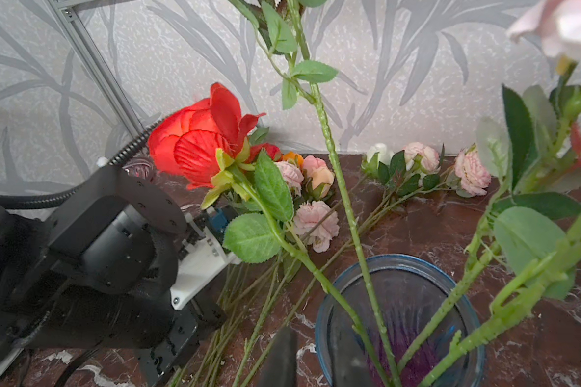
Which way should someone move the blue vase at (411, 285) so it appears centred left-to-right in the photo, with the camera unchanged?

left

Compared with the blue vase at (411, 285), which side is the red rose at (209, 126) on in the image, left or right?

left

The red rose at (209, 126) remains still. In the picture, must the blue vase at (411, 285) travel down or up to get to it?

up

